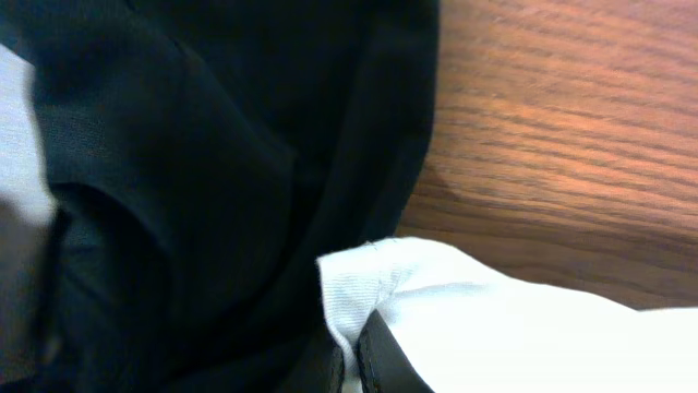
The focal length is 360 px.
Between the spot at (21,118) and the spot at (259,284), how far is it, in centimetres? 7.3 centimetres
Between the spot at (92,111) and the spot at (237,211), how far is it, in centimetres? 4.3 centimetres
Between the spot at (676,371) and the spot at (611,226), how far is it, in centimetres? 6.8 centimetres
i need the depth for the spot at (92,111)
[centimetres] 8.8 centimetres
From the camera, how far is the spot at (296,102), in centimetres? 10.4 centimetres
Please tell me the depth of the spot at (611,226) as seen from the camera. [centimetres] 13.7 centimetres
